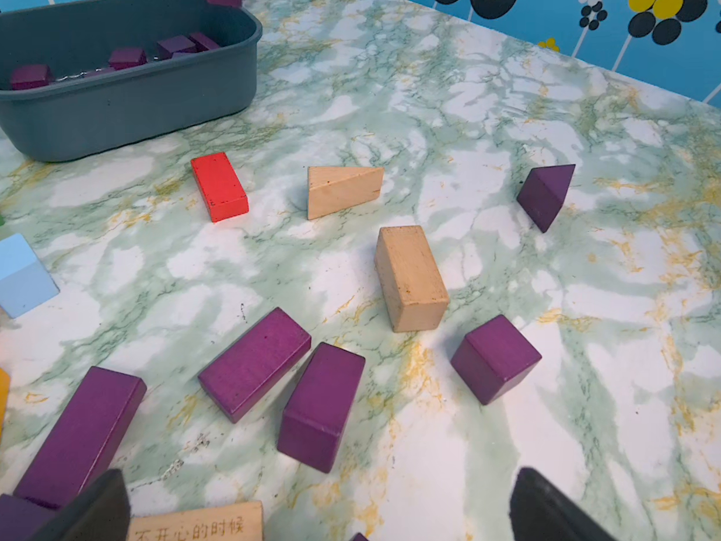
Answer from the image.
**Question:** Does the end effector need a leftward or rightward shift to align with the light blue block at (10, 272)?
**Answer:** Pretty sure it's left.

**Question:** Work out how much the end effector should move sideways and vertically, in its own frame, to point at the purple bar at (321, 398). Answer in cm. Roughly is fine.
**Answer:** Aligning the claw with the purple bar at (321, 398) in the gripper frame takes 1 cm to the right and 6 cm down.

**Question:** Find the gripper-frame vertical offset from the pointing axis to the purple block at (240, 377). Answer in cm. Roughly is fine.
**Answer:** The up/down offset of the purple block at (240, 377) from the tool axis, in the tool frame, is 6 cm down.

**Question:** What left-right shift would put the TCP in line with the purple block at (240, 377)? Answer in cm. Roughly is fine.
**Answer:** 4 cm to the left, approximately.

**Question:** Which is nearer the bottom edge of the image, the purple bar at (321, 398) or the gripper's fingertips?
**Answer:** The gripper's fingertips are closer to the bottom edge than the purple bar at (321, 398).

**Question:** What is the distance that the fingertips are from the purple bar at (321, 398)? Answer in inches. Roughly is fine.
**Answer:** The fingertips are 4 in from the purple bar at (321, 398).

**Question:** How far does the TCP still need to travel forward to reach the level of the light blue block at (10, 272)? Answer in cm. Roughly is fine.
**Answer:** 14 cm ahead.

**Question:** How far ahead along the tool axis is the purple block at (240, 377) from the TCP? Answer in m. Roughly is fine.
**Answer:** Roughly 0.10 m.

